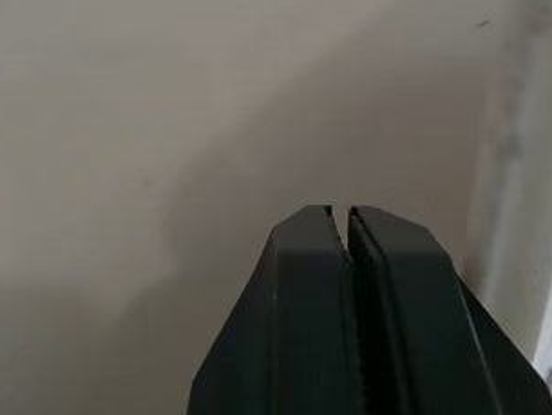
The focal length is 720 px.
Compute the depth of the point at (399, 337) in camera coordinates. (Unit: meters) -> 0.067
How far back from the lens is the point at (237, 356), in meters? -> 0.068
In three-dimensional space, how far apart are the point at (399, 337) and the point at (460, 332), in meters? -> 0.006
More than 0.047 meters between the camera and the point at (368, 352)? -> Yes
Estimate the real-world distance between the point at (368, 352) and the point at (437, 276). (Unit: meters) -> 0.011
